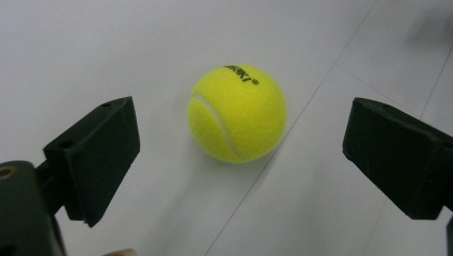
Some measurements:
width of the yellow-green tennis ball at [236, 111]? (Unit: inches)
2.4 in
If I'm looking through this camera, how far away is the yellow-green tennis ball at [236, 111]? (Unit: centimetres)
12.9 cm
